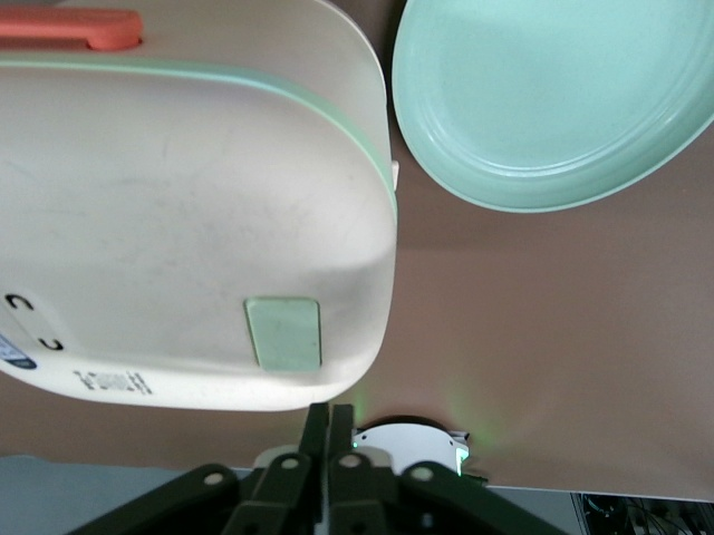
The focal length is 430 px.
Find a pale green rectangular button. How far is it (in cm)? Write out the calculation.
Location: (283, 331)
Edge pixels: (250, 335), (320, 333)
Apparent size = √((320 - 250)² + (335 - 333)²) = 70 px
Actual size ≈ 2.6 cm
Depth = focal length · actual size / apparent size = 430 · 2.6 / 70 = 16.0 cm
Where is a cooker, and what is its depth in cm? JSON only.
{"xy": [190, 212], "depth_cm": 12.2}
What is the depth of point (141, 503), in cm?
9.3
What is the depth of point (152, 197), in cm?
11.9
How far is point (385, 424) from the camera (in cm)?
60.7
